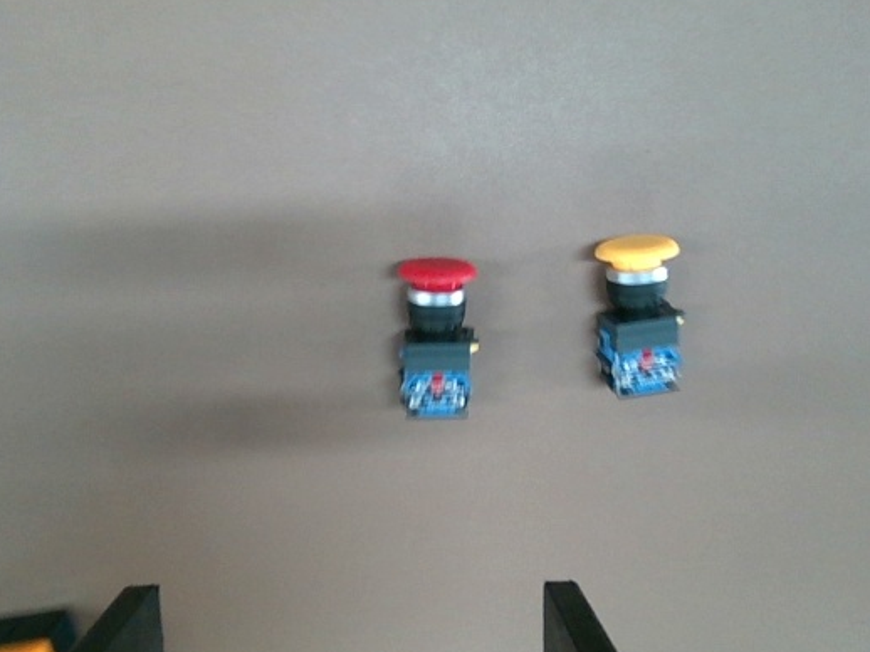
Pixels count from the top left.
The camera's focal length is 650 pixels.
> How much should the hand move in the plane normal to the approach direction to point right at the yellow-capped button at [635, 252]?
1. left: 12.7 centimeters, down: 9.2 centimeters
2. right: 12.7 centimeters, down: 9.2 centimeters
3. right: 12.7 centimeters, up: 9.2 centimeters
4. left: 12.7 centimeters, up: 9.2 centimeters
3. right: 12.7 centimeters, up: 9.2 centimeters
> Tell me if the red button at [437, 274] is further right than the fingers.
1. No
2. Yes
2. Yes
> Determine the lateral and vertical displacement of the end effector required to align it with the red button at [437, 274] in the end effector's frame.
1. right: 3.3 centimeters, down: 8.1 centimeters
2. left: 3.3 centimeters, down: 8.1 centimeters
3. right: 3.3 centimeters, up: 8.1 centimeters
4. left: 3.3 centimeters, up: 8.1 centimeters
3. right: 3.3 centimeters, up: 8.1 centimeters
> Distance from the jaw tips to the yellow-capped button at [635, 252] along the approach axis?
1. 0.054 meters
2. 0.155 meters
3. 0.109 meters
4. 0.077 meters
2. 0.155 meters
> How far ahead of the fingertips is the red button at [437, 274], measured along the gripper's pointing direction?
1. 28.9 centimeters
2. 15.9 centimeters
2. 15.9 centimeters
